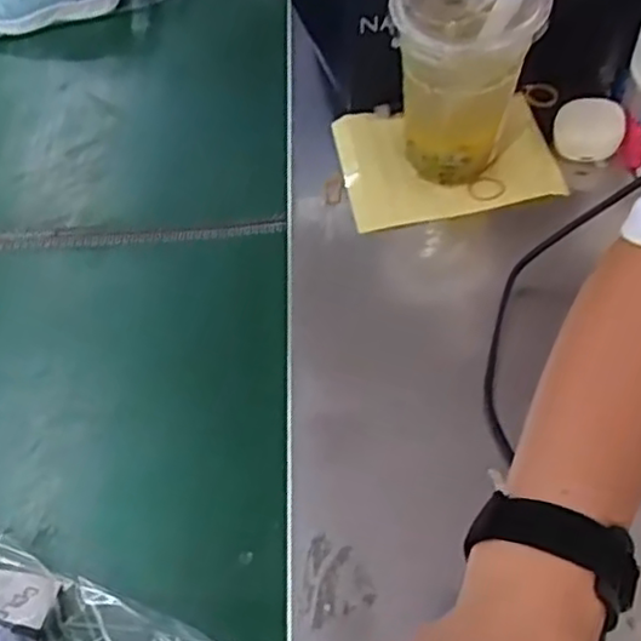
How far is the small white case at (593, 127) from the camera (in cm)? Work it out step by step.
Edge pixels: (552, 131), (626, 131)
Actual size ~ 5.2 cm
Apparent size = 626 - 552 = 74 px
Focal length ~ 760 px
Distance from the camera = focal length * actual size / apparent size = 760 * 5.2 / 74 = 53.4 cm
